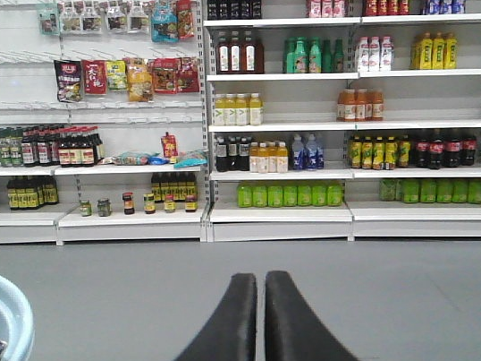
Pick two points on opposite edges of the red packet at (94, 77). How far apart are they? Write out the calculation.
Actual span ~ 20.9 cm
Endpoints: (93, 60), (96, 94)
Apparent span = sqrt((96 - 93)**2 + (94 - 60)**2) = 34 px
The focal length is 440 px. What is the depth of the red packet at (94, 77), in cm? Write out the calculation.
Depth = focal length * actual span / apparent span = 440 * 20.9 / 34 = 270.5 cm
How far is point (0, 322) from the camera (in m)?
0.317
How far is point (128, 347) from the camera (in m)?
1.730
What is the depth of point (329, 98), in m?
2.854
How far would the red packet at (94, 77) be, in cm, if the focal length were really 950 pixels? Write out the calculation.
Depth = focal length * actual span / apparent span = 950 * 20.9 / 34 = 584.0 cm
